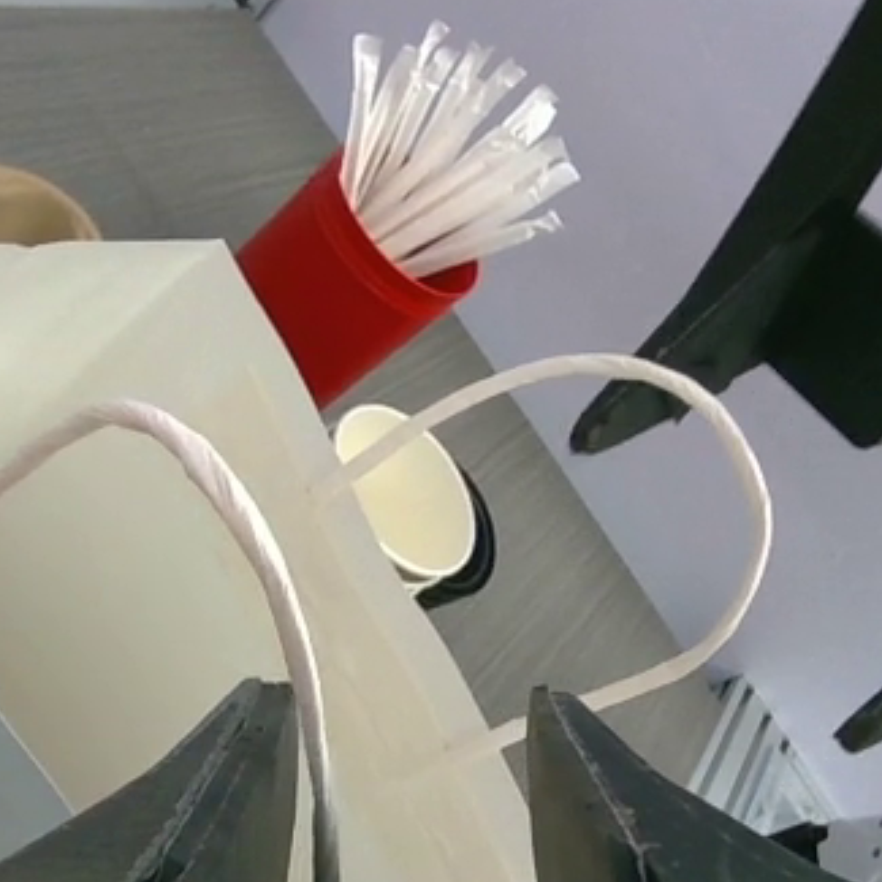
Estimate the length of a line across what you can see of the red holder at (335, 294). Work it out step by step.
True size ≈ 9.8 cm
Edge pixels: (290, 201), (404, 343)
Size in the image = √((404 - 290)² + (343 - 201)²) = 182 px
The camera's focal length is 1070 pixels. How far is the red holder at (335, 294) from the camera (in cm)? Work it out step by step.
Distance = focal length · true size / size in the image = 1070 · 9.8 / 182 = 57.6 cm
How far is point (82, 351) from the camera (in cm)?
28.7
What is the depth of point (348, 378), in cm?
63.4
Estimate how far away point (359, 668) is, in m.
0.286
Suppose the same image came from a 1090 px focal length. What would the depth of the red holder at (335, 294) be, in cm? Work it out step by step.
Distance = focal length · true size / size in the image = 1090 · 9.8 / 182 = 58.7 cm
